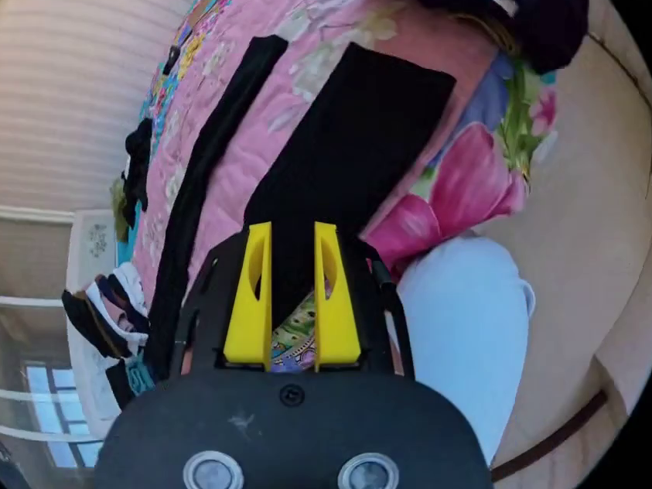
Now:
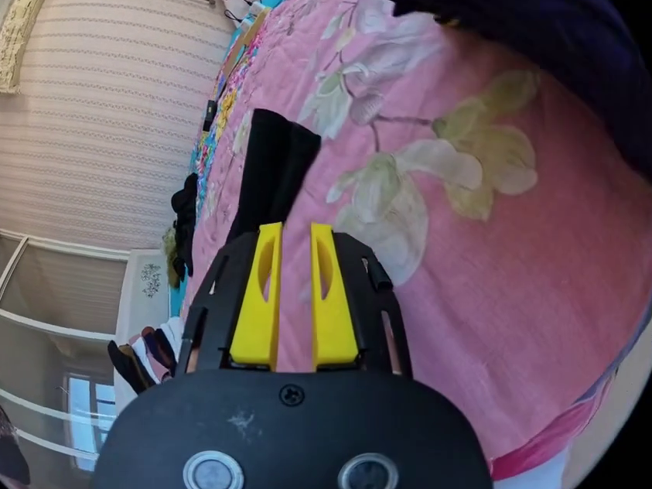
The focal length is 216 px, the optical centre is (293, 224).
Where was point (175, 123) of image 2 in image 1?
[133, 73]
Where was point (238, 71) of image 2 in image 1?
[207, 19]
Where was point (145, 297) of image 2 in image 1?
[92, 258]
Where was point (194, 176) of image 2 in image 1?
[148, 120]
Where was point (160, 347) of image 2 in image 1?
[114, 290]
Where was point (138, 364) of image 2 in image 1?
[93, 308]
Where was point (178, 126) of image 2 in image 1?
[135, 76]
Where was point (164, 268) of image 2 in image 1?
[111, 226]
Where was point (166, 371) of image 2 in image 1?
[122, 312]
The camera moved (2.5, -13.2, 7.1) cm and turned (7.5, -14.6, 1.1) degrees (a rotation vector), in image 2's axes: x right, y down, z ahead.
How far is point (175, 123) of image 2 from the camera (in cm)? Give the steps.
Same point in image 1: (133, 73)
Lens distortion: too large to triangulate
Estimated depth ~ 131.6 cm
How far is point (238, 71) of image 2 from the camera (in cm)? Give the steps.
Same point in image 1: (207, 19)
Lens distortion: too large to triangulate
Estimated depth ~ 64.0 cm
